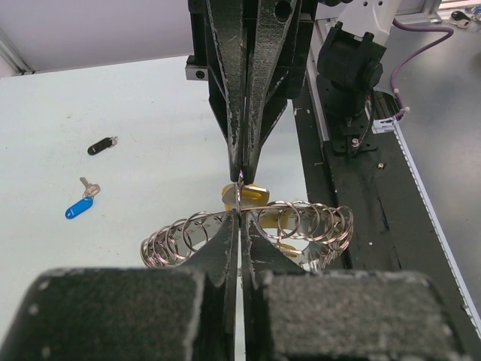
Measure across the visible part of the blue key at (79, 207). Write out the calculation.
Physical size: about 4.8 cm
Edges: (66, 216), (92, 199)
Size in pixels = sqrt((92 - 66)^2 + (216 - 199)^2) = 31 px
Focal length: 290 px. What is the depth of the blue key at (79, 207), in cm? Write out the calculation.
Depth = focal length * physical size / size in pixels = 290 * 4.8 / 31 = 44.9 cm
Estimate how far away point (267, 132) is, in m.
0.17
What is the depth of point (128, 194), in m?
0.48
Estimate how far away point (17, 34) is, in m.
0.71
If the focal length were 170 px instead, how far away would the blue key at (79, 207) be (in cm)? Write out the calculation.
Depth = focal length * physical size / size in pixels = 170 * 4.8 / 31 = 26.3 cm
